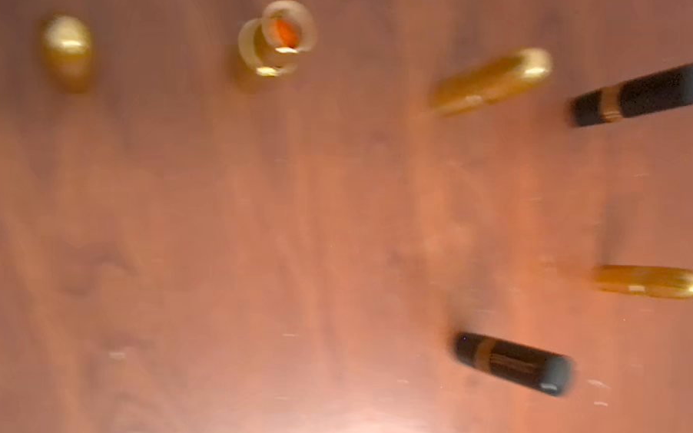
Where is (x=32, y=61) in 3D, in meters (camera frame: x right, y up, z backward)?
(-0.115, 0.051, -0.229)

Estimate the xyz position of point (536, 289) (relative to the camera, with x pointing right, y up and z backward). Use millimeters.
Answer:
(127, -46, -328)

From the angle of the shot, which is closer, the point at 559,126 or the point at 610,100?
the point at 610,100

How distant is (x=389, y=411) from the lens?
0.923ft

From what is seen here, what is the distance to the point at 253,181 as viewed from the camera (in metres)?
0.258

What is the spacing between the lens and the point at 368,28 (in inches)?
11.19

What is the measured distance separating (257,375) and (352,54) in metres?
0.157

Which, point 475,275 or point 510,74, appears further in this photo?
point 475,275

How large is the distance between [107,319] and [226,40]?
125mm

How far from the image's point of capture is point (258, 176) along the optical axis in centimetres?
25.9

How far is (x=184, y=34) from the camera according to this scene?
9.83 inches

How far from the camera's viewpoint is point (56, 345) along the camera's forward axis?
225 mm

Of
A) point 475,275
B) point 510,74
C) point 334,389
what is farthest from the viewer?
point 475,275

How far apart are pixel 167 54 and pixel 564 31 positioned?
0.237 m

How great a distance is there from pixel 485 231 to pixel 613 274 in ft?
0.359

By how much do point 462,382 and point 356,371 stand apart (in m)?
0.073

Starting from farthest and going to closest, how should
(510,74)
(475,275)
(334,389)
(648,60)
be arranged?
(648,60) > (475,275) > (334,389) > (510,74)

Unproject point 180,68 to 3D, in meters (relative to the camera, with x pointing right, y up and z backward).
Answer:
(-0.067, 0.056, -0.248)

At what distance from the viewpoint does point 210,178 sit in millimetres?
251

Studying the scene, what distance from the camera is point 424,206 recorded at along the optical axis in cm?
29.4

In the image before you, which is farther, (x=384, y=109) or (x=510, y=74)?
(x=384, y=109)

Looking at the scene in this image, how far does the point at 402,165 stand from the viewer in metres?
0.289

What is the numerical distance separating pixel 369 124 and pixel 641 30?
23.0 centimetres
